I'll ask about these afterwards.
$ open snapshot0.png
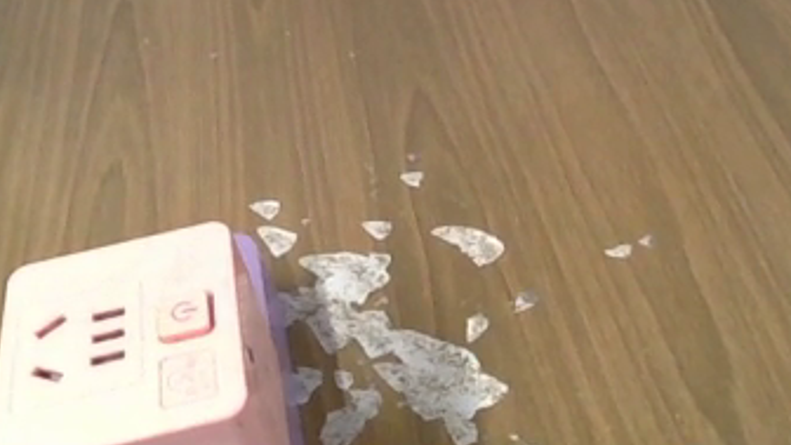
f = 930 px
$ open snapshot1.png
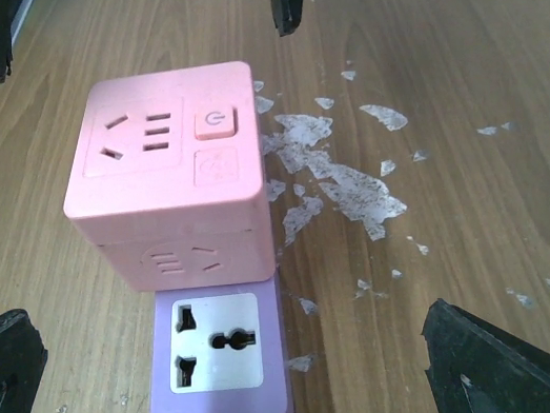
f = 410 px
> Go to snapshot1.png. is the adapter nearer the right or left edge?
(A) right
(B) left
B
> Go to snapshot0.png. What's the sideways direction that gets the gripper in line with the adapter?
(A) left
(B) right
A
